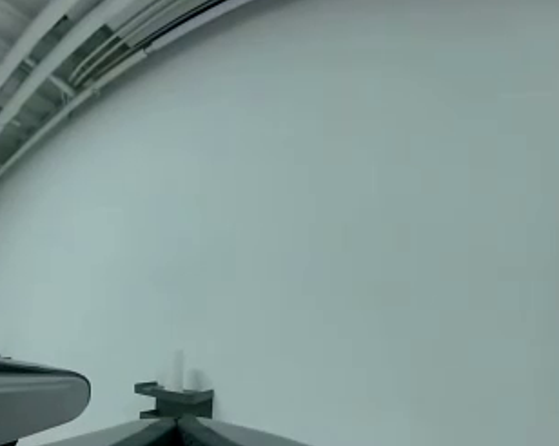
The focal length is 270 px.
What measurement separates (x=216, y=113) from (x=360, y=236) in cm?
60.2

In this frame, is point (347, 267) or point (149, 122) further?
point (149, 122)

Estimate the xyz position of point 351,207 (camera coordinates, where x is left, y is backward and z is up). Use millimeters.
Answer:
(-157, -643, 35)

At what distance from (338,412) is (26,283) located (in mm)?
1371

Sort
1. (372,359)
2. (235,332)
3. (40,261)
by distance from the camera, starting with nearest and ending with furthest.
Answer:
(372,359)
(235,332)
(40,261)

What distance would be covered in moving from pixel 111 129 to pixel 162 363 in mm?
1061

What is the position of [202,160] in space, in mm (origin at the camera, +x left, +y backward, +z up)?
(223, -827, 196)

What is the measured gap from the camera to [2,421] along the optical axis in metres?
0.06

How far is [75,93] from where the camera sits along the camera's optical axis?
1.22 m

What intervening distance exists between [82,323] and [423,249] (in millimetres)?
985

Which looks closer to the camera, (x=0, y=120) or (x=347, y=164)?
(x=347, y=164)

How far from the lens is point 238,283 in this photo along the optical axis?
0.63 meters

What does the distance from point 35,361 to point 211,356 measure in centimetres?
84.1

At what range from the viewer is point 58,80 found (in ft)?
3.67

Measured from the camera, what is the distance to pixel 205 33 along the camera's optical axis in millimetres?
1156

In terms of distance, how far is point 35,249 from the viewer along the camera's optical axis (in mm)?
970

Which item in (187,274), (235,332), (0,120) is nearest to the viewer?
(235,332)

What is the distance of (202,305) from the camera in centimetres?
63.1

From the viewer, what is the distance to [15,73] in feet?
3.62

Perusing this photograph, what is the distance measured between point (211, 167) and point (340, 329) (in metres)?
0.55

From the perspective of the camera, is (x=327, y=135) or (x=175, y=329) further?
(x=327, y=135)

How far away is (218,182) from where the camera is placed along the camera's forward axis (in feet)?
2.54

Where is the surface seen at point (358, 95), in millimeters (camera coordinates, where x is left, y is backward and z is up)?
(-221, -767, 340)
